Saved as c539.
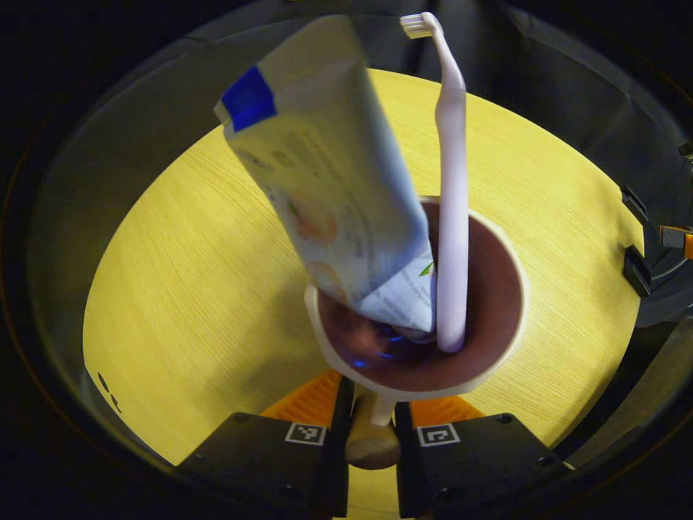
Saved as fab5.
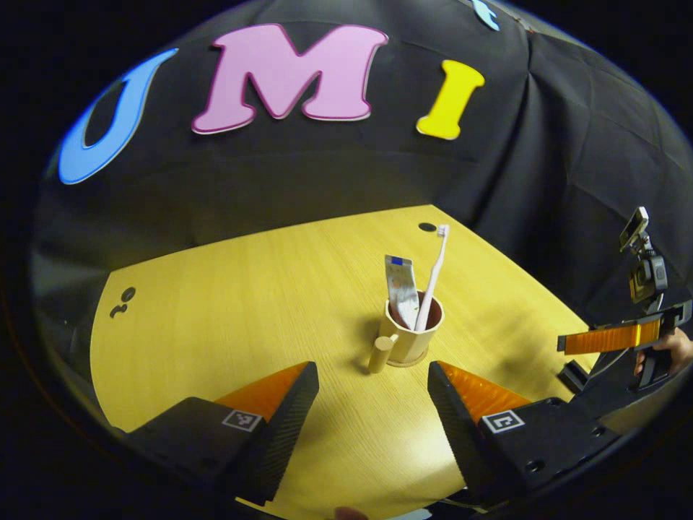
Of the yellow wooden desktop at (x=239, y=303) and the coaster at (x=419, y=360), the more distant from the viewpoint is the yellow wooden desktop.
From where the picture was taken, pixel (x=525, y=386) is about twenty-six centimetres away.
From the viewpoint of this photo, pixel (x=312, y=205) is fifty-eight centimetres away.
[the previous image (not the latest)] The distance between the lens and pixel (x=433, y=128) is twenty-three centimetres.
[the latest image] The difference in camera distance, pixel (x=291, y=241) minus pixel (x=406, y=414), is thirty-three centimetres.
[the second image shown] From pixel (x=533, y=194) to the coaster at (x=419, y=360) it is seventy-five centimetres.
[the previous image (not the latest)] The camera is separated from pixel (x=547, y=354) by fourteen centimetres.
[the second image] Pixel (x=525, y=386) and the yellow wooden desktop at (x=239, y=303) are fifty-eight centimetres apart.
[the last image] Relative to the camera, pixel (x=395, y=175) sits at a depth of fifty-eight centimetres.
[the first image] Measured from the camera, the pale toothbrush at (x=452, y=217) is seven centimetres away.
